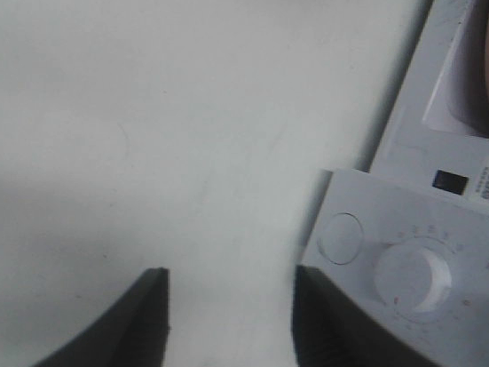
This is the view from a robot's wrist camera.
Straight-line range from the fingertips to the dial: 16 centimetres.
